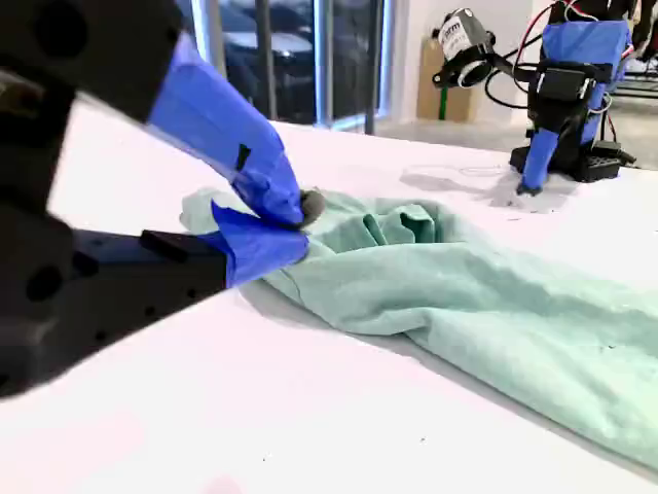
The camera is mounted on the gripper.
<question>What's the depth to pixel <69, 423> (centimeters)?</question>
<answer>approx. 17.0 centimeters</answer>
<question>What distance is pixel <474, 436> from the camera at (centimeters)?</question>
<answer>approx. 17.0 centimeters</answer>
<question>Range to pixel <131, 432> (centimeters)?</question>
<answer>approx. 16.7 centimeters</answer>
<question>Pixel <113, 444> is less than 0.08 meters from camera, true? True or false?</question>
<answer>false</answer>
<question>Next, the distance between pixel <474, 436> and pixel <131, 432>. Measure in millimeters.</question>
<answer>approx. 128 millimeters</answer>
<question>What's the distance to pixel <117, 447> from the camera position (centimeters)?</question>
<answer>approx. 16.1 centimeters</answer>
